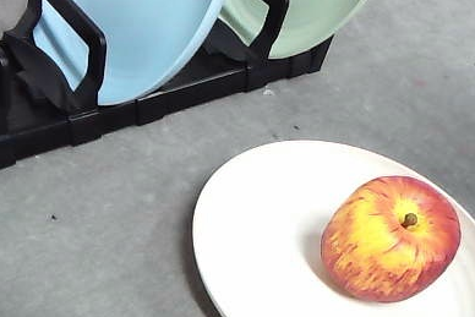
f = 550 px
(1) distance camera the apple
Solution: Roughly 302 mm
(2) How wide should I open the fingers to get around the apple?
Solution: Roughly 76 mm
